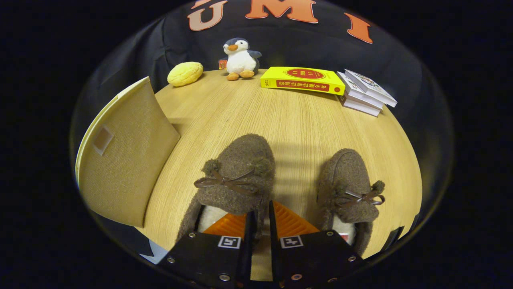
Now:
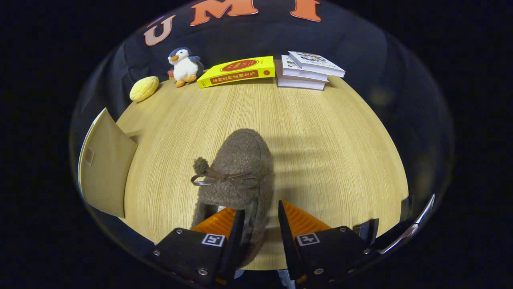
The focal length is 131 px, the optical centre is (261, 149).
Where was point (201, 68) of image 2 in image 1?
[257, 66]
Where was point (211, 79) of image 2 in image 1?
[277, 81]
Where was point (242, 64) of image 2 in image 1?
[308, 73]
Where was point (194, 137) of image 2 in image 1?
[272, 144]
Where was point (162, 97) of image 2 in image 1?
[210, 87]
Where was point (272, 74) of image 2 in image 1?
[341, 93]
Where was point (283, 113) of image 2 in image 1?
[354, 135]
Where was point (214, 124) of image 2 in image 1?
[294, 133]
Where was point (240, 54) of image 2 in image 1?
[295, 61]
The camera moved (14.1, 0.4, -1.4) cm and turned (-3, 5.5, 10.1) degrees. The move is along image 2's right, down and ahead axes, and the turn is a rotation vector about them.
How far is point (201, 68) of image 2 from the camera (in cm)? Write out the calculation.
In image 1: (257, 66)
Lens distortion: too large to triangulate
Depth ≈ 43.0 cm
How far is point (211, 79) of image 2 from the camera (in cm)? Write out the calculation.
In image 1: (277, 81)
Lens distortion: too large to triangulate
Depth ≈ 35.8 cm
